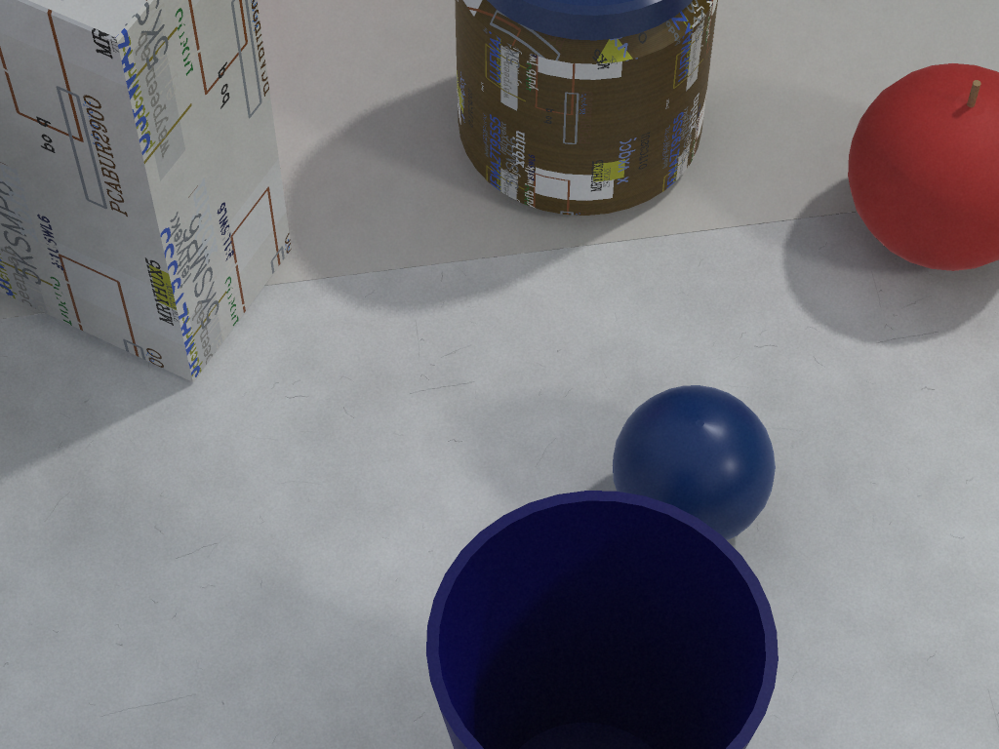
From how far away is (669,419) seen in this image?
620 mm

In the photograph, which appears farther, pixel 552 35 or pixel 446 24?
pixel 446 24

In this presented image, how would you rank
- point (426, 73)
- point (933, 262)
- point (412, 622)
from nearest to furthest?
point (412, 622)
point (933, 262)
point (426, 73)

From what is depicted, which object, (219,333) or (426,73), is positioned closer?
(219,333)

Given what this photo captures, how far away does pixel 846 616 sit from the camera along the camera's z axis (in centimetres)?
63.7

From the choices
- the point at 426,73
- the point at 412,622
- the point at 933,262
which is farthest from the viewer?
the point at 426,73

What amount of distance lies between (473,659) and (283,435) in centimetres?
14.7

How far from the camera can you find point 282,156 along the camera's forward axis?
2.410ft

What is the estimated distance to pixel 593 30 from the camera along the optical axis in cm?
64.2

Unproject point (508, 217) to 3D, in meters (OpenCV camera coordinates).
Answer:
(0.003, -0.053, 0.720)

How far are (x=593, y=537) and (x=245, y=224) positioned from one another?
7.32 inches

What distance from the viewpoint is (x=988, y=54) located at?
76.0 cm

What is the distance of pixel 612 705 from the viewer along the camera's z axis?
605 mm

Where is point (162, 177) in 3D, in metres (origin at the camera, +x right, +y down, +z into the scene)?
(-0.096, -0.056, 0.603)

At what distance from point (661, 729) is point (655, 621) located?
0.048 m

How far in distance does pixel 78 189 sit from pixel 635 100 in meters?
0.176

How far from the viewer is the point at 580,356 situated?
2.260ft

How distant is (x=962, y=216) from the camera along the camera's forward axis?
664mm

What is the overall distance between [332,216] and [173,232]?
0.345ft

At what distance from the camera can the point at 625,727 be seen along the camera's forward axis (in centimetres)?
61.1

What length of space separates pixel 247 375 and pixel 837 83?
0.778ft

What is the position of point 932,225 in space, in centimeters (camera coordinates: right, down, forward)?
(13.7, -4.7, 66.8)
